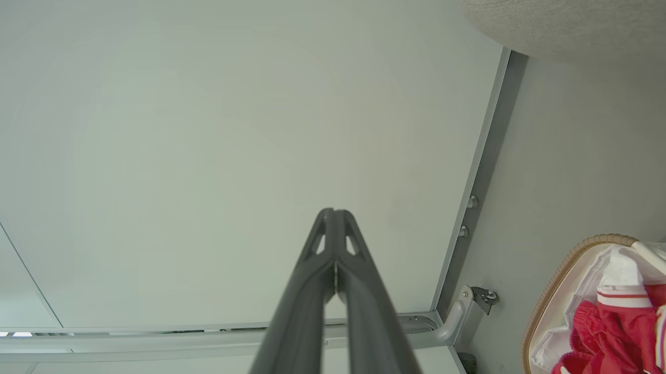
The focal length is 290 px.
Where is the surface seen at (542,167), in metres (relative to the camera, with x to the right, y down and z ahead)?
(0.431, -0.040, 0.592)

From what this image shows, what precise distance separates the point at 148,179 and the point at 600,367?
820 mm

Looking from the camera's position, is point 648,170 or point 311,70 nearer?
point 648,170

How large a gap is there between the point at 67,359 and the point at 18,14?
83.4cm

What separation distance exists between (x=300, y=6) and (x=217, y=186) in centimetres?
41.4

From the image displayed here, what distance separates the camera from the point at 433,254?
82.4 cm

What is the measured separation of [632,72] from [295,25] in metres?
0.550

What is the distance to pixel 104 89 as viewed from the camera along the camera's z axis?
54.2cm

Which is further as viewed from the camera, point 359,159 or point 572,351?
point 359,159

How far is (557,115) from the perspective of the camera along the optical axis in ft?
1.816

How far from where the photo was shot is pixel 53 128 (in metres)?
0.556

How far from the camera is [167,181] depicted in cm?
63.8

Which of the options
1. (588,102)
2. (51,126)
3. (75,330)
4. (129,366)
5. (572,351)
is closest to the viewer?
(572,351)

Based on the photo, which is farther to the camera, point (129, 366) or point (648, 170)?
point (129, 366)

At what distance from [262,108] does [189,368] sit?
0.697 metres

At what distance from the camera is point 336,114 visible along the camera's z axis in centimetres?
62.1

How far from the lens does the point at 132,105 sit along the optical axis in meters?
0.562

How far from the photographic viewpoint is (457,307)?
2.473 ft

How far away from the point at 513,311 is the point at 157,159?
882 millimetres

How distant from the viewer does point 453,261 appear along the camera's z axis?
0.936m

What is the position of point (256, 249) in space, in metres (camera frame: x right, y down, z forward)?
(-0.200, 0.165, 0.748)

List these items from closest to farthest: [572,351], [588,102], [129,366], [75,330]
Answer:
[572,351] → [588,102] → [129,366] → [75,330]

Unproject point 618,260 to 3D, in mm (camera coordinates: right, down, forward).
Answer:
(300, 77, 293)
